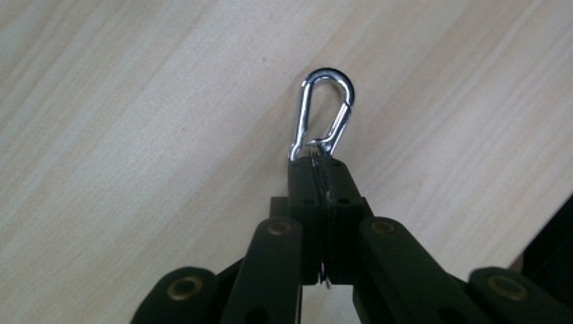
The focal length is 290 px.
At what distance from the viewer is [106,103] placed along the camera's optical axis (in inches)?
4.64

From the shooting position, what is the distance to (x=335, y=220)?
0.080 metres

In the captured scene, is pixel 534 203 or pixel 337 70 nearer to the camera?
pixel 337 70

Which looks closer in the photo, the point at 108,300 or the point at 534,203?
the point at 108,300

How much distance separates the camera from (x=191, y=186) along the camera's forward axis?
127 millimetres

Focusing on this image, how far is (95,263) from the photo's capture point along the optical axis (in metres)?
0.125

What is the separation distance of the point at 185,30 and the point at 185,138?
44 mm

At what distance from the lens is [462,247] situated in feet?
0.480

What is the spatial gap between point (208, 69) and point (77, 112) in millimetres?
55

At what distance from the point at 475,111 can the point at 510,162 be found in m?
0.033

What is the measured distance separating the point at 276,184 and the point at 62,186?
0.290 feet

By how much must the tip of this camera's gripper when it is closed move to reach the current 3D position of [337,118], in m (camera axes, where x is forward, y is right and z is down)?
(0.017, 0.013, -0.027)

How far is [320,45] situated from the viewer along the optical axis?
0.414ft

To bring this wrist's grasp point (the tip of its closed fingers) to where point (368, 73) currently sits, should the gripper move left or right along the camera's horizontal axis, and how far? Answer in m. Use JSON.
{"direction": "right", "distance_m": 0.027}

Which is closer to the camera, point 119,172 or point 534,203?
point 119,172

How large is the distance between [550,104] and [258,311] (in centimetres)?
17.3

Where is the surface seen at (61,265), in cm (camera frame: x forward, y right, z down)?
(12.4, -9.6, 4.4)

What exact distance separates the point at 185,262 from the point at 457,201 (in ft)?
0.432

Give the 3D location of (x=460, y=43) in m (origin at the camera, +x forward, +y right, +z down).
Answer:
(0.134, 0.080, -0.055)

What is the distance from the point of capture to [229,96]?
0.124 m

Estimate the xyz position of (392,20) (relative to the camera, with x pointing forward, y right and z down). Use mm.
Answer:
(129, 47, -63)

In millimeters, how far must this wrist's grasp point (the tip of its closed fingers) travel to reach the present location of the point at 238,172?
34

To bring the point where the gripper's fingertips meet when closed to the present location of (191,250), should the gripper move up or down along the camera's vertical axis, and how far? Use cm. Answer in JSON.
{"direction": "down", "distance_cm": 3.2}

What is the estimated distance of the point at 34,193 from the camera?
0.390 feet

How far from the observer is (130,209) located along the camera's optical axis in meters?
0.124
